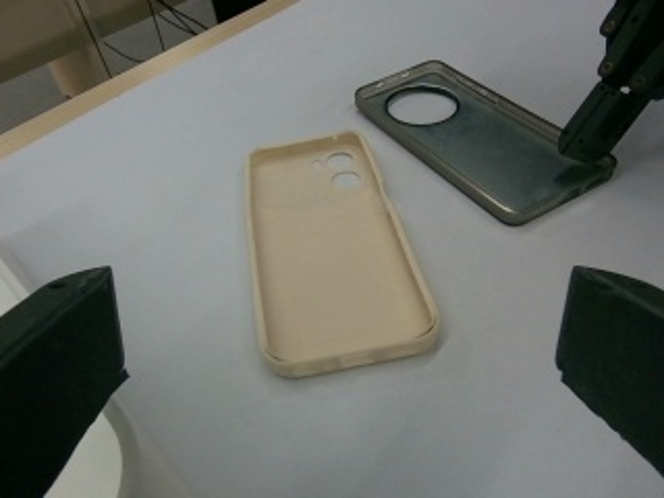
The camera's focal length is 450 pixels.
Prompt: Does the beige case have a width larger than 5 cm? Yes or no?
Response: yes

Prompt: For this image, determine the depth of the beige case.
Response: about 22.2 cm

